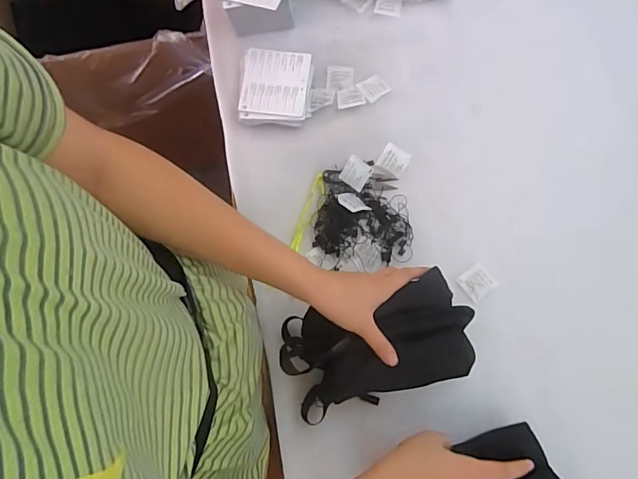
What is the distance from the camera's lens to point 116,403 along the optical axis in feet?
0.889

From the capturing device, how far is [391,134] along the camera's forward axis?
2.095 ft

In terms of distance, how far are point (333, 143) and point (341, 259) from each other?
0.536ft

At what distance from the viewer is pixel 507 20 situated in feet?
2.225

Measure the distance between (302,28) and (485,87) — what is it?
0.293 metres

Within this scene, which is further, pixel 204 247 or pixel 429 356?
pixel 429 356

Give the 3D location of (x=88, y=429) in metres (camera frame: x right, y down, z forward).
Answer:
(-0.117, 0.097, 0.241)

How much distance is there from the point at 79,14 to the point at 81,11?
0.012 m

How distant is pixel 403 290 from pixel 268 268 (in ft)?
0.535

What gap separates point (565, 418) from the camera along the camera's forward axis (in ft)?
1.935

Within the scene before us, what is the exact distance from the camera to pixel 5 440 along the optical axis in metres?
0.202

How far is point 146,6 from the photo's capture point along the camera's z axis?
128.4 cm

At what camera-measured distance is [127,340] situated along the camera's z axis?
290mm

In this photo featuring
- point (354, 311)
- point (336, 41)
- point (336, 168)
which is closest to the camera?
point (354, 311)

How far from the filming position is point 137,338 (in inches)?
11.78

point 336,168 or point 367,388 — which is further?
point 336,168

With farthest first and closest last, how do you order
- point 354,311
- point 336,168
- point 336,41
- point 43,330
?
point 336,41
point 336,168
point 354,311
point 43,330

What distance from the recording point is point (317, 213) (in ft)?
2.015

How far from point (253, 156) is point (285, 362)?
0.286 meters

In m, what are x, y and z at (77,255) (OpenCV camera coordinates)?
(-0.130, 0.009, 0.256)

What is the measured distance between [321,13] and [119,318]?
0.593m

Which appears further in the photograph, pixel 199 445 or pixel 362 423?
pixel 362 423

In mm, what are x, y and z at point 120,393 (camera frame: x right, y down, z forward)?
(-117, 92, 279)
